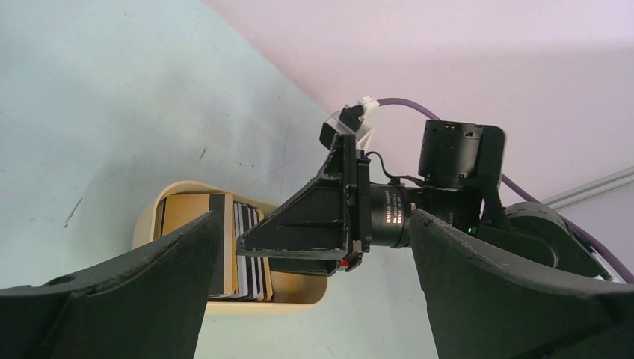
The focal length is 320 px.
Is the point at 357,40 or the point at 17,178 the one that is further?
the point at 357,40

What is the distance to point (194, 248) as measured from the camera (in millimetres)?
116

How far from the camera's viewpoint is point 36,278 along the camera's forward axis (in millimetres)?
201

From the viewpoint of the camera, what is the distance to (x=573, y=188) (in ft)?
2.659

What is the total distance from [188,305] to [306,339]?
262 millimetres

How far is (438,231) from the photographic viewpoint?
11.7 cm

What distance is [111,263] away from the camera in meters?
0.087

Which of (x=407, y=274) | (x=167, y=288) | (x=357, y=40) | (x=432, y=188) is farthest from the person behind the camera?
(x=407, y=274)

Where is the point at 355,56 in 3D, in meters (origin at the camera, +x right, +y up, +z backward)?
(0.063, 0.211, -0.545)

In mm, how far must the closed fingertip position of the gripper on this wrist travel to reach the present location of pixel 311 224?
91

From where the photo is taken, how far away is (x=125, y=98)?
0.306 metres

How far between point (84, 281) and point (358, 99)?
57.9cm

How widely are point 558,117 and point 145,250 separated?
2.539ft

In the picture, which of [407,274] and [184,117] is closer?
[184,117]

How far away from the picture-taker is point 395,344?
0.452 metres

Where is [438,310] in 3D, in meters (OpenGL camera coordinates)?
(0.043, -0.047, -0.115)

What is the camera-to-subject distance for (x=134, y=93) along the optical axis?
31.6 centimetres

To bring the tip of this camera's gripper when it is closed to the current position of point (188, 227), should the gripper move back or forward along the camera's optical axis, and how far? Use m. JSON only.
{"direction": "back", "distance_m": 0.030}

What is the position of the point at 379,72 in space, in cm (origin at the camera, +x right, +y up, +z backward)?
(10.8, 19.1, -56.7)

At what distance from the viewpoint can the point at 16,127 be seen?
23.0 centimetres

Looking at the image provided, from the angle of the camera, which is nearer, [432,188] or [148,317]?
[148,317]

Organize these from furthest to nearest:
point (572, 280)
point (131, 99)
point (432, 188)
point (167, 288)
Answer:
point (131, 99), point (432, 188), point (167, 288), point (572, 280)

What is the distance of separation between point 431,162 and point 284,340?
0.222 meters

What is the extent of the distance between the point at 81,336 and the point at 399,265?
551 millimetres

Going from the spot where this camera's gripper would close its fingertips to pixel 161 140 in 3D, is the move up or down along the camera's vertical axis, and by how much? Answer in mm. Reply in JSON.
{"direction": "up", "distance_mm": 58}

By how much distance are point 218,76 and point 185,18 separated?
0.092 metres

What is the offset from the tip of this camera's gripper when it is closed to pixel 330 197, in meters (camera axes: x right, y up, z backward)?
(0.011, 0.005, -0.099)
